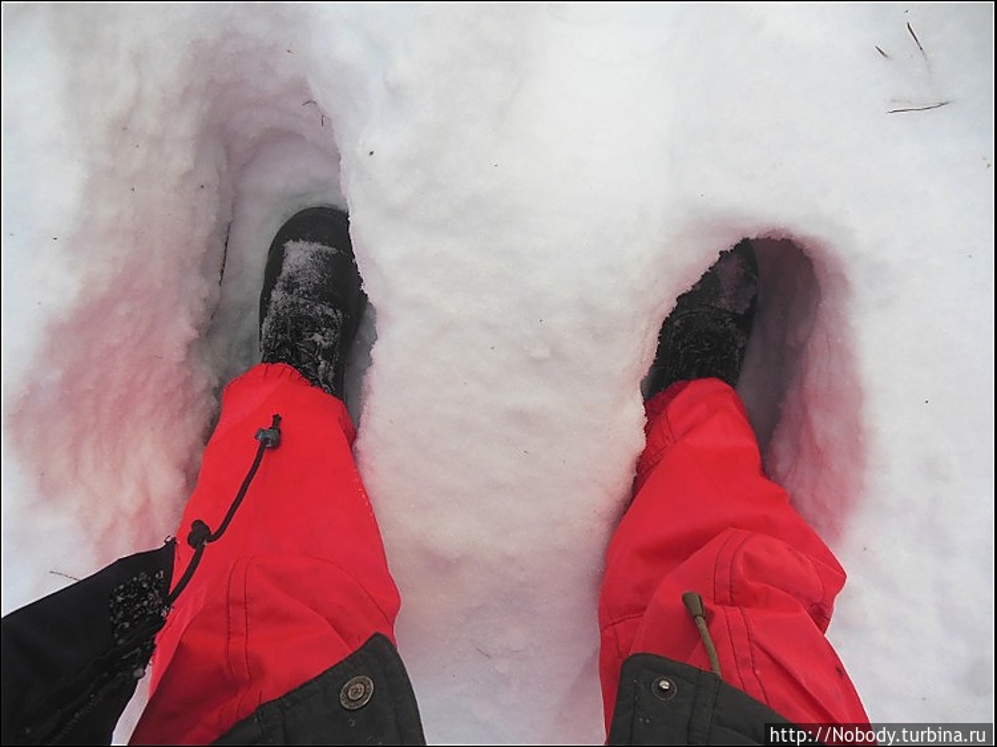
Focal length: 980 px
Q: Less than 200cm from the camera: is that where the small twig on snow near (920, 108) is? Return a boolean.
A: true
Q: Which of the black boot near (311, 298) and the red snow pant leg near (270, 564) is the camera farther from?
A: the black boot
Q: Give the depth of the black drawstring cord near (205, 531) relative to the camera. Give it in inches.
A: 28in
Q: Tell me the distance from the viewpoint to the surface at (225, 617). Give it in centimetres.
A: 69cm
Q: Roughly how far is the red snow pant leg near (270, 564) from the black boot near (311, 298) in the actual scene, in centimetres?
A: 33cm
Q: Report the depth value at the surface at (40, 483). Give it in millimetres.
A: 775mm
